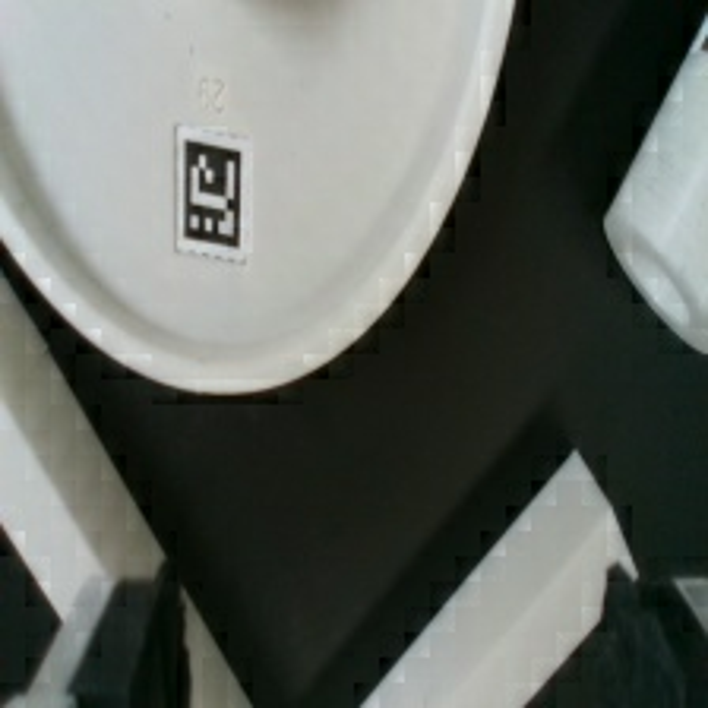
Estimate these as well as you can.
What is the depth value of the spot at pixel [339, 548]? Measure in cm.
20.8 cm

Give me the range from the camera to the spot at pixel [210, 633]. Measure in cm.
21.2 cm

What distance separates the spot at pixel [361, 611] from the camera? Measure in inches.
8.4 in

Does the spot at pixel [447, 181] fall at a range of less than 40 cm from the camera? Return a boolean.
True

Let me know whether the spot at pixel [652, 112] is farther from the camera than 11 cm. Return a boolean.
True

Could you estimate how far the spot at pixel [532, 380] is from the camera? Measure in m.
0.199 m

